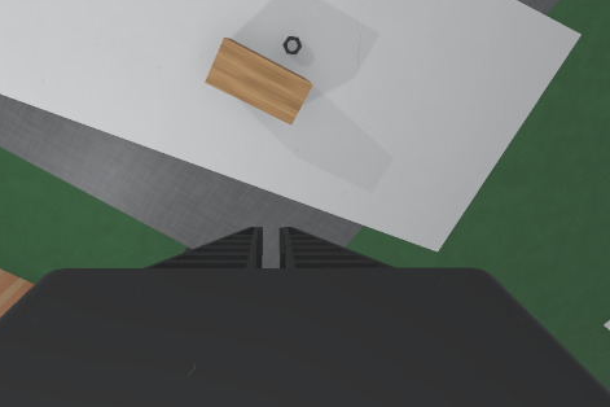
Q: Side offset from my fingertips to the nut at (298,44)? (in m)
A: Right 0.031 m
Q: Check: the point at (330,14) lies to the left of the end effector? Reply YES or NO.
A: NO
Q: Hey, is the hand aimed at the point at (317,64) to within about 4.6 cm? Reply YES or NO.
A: NO
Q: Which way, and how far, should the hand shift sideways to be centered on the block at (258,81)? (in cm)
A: Left 1.3 cm
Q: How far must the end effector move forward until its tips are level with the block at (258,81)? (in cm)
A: 22.9 cm
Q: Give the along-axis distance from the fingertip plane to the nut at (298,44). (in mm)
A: 283 mm
